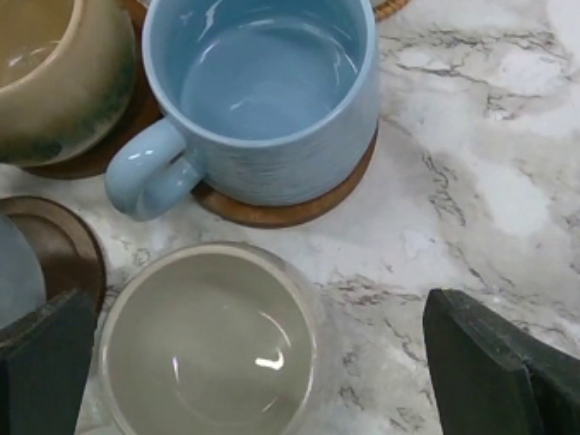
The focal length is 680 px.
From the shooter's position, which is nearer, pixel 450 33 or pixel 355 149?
pixel 355 149

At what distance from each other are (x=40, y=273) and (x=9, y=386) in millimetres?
170

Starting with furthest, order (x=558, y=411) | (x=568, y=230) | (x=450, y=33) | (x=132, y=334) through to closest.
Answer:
(x=450, y=33) → (x=568, y=230) → (x=132, y=334) → (x=558, y=411)

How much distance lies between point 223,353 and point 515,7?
0.792 feet

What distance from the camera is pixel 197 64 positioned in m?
0.336

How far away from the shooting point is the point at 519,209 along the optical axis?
33.9cm

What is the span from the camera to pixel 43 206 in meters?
0.341

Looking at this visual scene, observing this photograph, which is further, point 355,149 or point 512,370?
point 355,149

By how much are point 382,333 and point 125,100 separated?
16.3 cm

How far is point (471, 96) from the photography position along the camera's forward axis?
355 mm

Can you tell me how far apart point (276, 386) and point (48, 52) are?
20.4 centimetres

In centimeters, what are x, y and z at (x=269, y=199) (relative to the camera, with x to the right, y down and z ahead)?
(-1.0, -0.8, 31.9)

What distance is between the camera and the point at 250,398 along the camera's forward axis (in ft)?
1.009

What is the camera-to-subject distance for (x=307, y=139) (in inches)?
10.12

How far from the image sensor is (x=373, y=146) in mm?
344

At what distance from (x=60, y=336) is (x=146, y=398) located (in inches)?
5.42

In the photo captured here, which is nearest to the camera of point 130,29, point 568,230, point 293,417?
point 293,417

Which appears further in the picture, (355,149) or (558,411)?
(355,149)

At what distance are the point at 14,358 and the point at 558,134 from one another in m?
0.311

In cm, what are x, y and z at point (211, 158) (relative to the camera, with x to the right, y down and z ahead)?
(-3.2, -2.4, 27.7)

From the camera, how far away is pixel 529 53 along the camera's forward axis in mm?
360

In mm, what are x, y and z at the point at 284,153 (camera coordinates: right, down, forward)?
(-2, -25, 263)

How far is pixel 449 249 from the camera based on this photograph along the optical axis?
0.335 m
